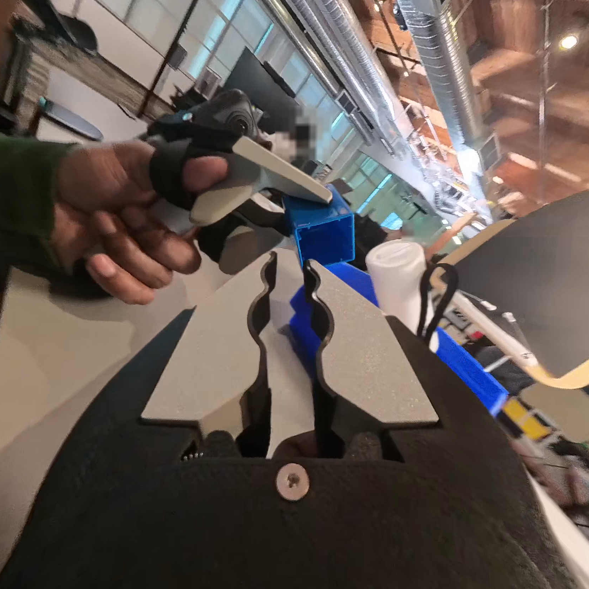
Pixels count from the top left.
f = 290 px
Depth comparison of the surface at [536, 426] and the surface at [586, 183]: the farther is the surface at [586, 183].
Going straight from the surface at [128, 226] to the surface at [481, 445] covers 8.0 in.
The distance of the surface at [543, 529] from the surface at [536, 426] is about 81.5 in.
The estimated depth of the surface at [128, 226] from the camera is 7.2 in.
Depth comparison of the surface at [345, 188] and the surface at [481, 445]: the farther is the surface at [345, 188].
